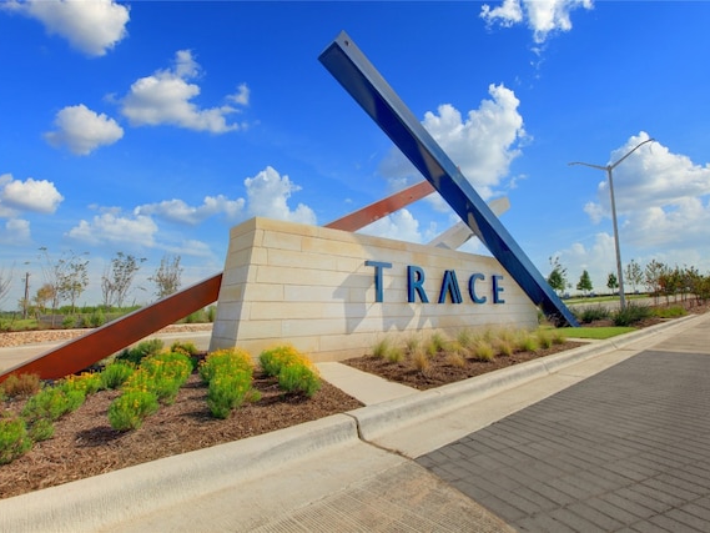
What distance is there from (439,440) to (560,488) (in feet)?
4.62

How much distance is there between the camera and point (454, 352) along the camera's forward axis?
8483 mm

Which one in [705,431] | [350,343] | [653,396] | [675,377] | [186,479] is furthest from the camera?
[350,343]

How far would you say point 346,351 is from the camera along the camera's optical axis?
9.55 m

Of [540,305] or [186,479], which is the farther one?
[540,305]

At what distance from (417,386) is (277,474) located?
3.28 meters

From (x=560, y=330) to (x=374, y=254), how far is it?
8.92 m

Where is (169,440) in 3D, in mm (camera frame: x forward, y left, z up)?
(3944, 1895, -1771)

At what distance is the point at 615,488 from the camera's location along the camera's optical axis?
3070mm

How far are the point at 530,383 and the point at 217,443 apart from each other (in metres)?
5.63

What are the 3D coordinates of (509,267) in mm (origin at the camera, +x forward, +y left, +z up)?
(15579, -6323, -55)

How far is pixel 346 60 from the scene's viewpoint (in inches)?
365

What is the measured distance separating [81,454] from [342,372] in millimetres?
4673

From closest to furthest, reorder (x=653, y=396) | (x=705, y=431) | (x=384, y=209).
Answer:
1. (x=705, y=431)
2. (x=653, y=396)
3. (x=384, y=209)

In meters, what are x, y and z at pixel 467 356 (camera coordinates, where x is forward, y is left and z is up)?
(8.74, -2.57, -2.06)

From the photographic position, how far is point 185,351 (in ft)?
27.2

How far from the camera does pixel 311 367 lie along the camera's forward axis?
6590 millimetres

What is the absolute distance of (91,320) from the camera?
1991cm

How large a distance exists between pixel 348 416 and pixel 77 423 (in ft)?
10.3

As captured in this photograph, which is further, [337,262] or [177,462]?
[337,262]

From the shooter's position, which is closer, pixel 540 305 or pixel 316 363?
pixel 316 363

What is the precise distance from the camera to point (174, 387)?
5169mm

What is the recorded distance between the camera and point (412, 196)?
15935 mm
